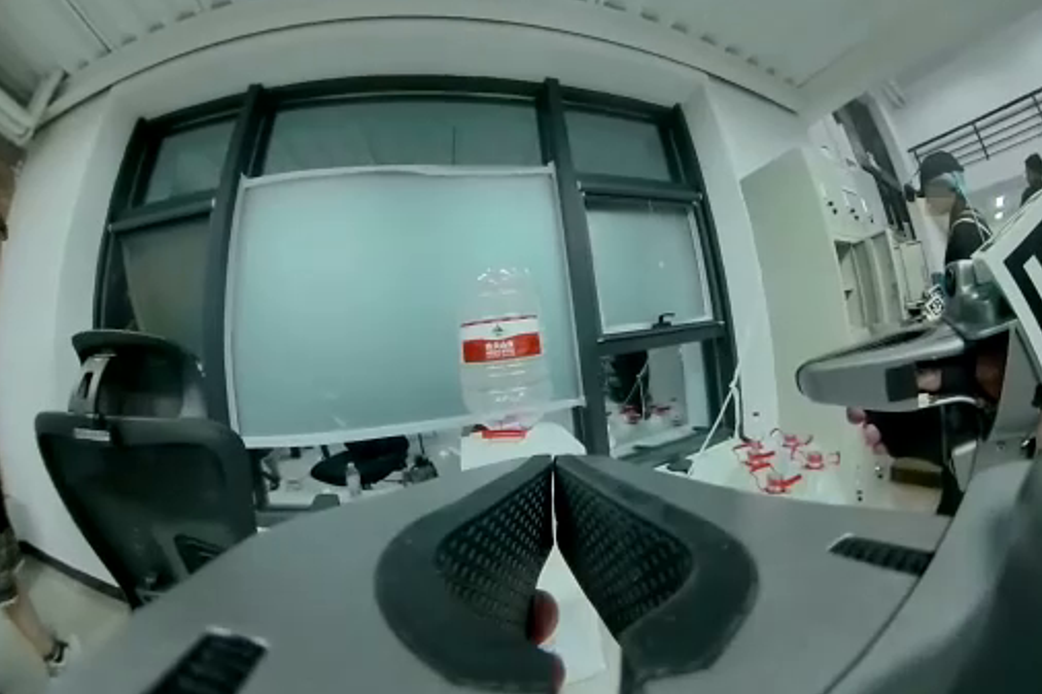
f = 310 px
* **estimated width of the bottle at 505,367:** 8 in.
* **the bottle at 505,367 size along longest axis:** 16 in.
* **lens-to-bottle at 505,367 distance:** 28 in.
